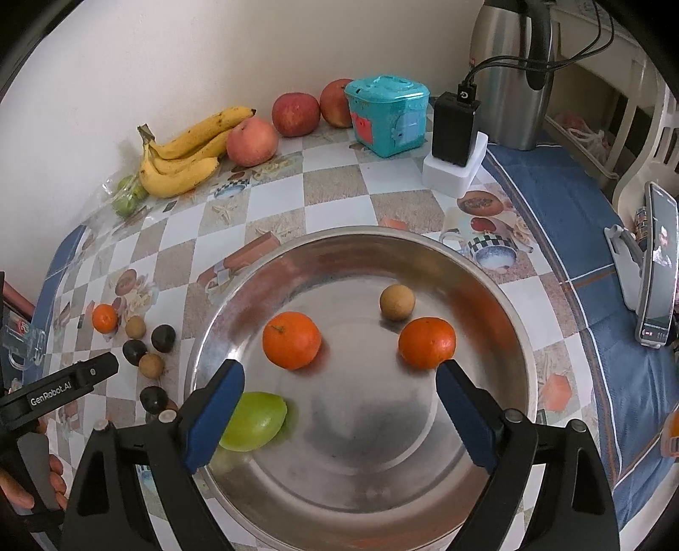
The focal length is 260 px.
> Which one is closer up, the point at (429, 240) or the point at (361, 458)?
the point at (361, 458)
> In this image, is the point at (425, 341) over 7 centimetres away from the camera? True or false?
true
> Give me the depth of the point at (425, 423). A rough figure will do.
about 15 centimetres
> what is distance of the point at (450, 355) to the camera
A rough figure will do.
about 15 centimetres
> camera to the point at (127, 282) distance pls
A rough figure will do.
about 27 centimetres
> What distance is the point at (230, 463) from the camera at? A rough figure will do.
about 14 centimetres
